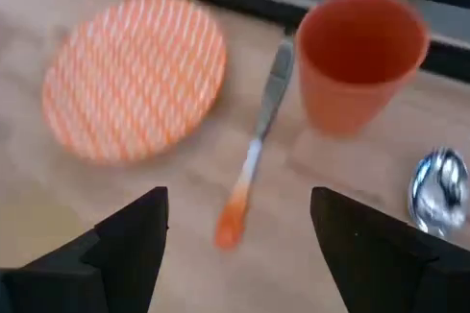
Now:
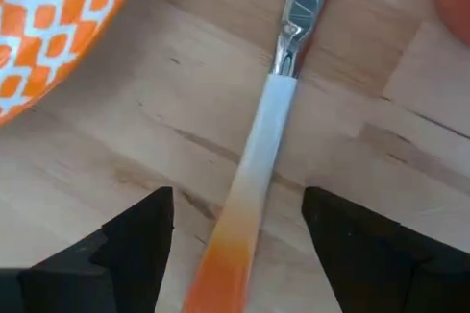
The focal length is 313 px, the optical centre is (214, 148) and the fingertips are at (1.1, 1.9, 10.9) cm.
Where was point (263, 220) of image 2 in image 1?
[249, 194]
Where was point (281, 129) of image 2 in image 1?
[257, 157]
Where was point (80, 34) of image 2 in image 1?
[187, 127]
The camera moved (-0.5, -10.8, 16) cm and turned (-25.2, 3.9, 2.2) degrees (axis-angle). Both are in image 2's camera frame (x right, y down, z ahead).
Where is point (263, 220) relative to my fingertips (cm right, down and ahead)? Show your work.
Match in image 1: (249, 194)
Lens distortion: small
Corrected for the turn = (249, 194) rotated by (25.2, -3.9, -2.2) degrees = (227, 52)
Parallax in y = 52 − 220 = -168 px
Pixels from centre = 52 − 148 = -96 px
Depth = (focal length × move down − pixels from centre × move ahead) ÷ parallax = (313 × (-10.8) − (-96) × 16) ÷ (-168) = (-3380.4 − (-1536)) ÷ (-168) = -1844.4 ÷ (-168) = 11.0 cm
Right of the camera = (x − centre x) × depth ÷ focal length = (263 − 214) × 11.0 ÷ 313 = 1.7 cm
Down from the camera = (y − centre y) × depth ÷ focal length = (220 − 148) × 11.0 ÷ 313 = 2.5 cm
Offset = (right, down, depth) − fingertips = (1.7, 2.5, 11.0) − (1.1, 1.9, 10.9) = (0.6, 0.6, 0.1) cm
Would closing now pinch that exact spot? yes
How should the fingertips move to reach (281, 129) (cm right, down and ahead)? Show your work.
Match in image 1: (257, 157)
Lens distortion: small
Corrected for the turn = (257, 157) rotated by (25.2, -3.9, -2.2) degrees = (236, 11)
Parallax in y = 11 − 129 = -118 px
Pixels from centre = 11 − 148 = -137 px
Depth = (focal length × move down − pixels from centre × move ahead) ÷ parallax = (313 × (-10.8) − (-137) × 16) ÷ (-118) = (-3380.4 − (-2192)) ÷ (-118) = -1188.4 ÷ (-118) = 10.1 cm
Right of the camera = (x − centre x) × depth ÷ focal length = (281 − 214) × 10.1 ÷ 313 = 2.2 cm
Down from the camera = (y − centre y) × depth ÷ focal length = (129 − 148) × 10.1 ÷ 313 = -0.6 cm
Offset = (right, down, depth) − fingertips = (2.2, -0.6, 10.1) − (1.1, 1.9, 10.9) = (1.1, -2.5, -0.8) cm
Would closing now pinch that exact spot? no
